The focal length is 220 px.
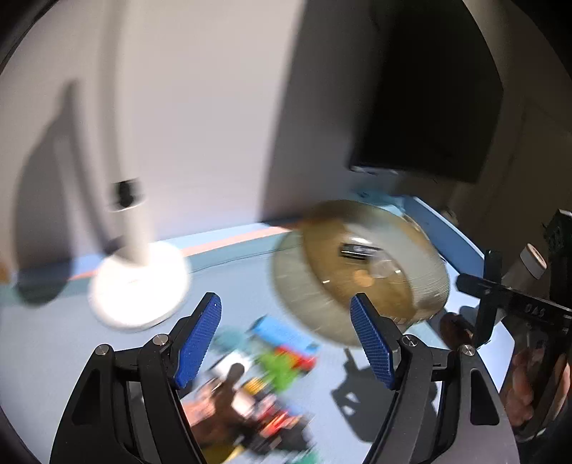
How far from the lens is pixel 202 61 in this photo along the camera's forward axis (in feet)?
0.690

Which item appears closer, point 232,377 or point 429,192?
point 232,377

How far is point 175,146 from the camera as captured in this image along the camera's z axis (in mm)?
273

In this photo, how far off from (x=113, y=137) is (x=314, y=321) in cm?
33.4

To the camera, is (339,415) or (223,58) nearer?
(339,415)

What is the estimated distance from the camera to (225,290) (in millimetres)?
285

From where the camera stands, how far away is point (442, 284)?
28.2cm

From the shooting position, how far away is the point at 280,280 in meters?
0.317

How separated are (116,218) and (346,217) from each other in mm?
394

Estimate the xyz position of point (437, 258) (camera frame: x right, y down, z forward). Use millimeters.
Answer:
(287, 38, 335)

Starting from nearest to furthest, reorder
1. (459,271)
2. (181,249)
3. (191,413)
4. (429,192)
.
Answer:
(191,413), (181,249), (459,271), (429,192)

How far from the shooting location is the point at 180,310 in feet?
0.808

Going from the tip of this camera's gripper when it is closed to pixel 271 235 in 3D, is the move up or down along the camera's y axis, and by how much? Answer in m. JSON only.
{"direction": "up", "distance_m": 0.039}

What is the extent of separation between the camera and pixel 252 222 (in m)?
0.439

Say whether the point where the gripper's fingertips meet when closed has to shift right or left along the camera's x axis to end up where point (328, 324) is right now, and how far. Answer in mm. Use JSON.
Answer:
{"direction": "right", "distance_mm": 60}

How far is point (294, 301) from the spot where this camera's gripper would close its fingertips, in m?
0.171

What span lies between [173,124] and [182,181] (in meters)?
0.093

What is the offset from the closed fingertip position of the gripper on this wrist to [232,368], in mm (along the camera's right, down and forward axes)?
(-51, 98, 61)

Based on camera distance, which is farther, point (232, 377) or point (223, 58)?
point (223, 58)

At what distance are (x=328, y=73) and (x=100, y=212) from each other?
0.451 m

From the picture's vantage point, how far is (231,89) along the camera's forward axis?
0.257m

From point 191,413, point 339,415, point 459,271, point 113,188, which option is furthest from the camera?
point 459,271

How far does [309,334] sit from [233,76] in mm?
366

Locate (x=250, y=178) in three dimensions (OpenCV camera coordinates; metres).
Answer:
(-0.057, -0.105, 0.373)

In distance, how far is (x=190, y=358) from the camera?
7.1cm

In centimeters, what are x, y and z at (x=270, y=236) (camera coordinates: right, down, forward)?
(-2.2, -0.2, 38.5)

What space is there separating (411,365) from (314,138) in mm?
397
